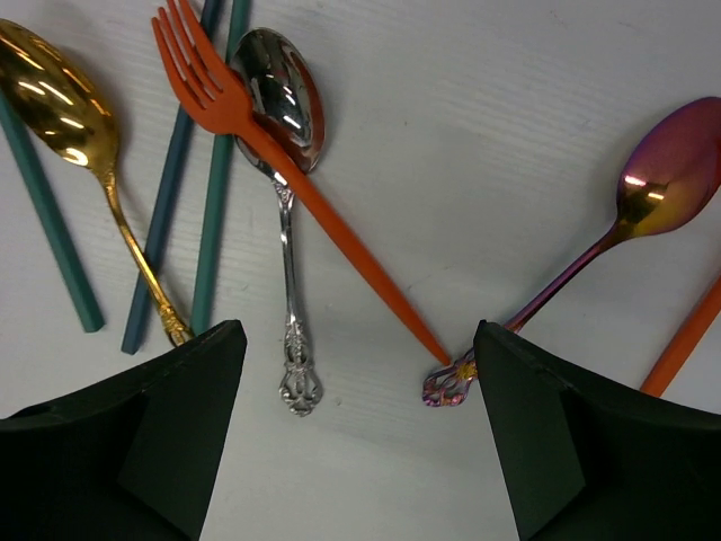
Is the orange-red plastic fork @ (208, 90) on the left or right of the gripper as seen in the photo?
Left.

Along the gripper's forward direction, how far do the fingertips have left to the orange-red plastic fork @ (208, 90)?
5.9 centimetres ahead.

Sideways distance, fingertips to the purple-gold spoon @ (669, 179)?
Probably 10.6 centimetres right.

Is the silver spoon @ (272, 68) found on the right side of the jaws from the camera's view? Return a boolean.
false

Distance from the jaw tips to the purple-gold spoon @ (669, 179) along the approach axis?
About 3.9 centimetres along the axis.

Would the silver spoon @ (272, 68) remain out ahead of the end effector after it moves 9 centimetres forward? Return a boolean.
false

